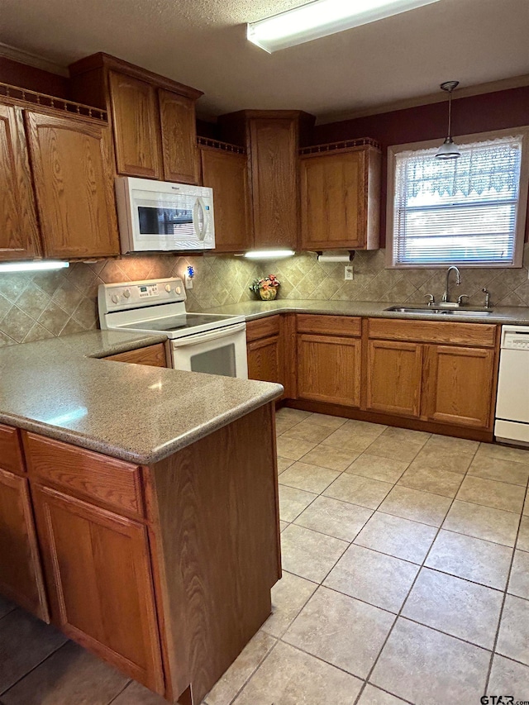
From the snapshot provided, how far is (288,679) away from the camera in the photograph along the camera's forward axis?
1487 mm

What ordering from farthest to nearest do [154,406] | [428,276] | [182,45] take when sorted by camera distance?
[428,276], [182,45], [154,406]

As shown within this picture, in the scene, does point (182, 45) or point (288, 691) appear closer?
point (288, 691)

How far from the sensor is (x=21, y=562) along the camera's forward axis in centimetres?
161

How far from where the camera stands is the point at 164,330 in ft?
9.31

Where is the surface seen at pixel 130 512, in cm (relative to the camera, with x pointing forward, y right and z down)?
(123, -36, 42)

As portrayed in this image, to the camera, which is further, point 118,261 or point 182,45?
point 118,261

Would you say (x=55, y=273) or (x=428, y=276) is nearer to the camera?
(x=55, y=273)

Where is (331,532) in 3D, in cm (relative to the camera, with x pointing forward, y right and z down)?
(226, 33, 88)

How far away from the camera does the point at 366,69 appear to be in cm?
285

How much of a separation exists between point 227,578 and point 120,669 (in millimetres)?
418

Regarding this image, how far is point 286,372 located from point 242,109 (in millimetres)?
2105

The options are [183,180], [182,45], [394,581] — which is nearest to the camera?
[394,581]

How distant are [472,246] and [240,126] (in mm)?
2045

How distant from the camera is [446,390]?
3227 millimetres

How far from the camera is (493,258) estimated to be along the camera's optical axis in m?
3.46

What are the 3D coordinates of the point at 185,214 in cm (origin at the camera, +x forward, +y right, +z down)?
(306, -52, -91)

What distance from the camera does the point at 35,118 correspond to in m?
2.24

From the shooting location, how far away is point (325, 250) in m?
3.90

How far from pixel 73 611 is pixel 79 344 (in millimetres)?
1419

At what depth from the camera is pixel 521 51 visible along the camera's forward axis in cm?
265

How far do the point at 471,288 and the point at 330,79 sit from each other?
1812mm

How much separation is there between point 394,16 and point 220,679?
111 inches
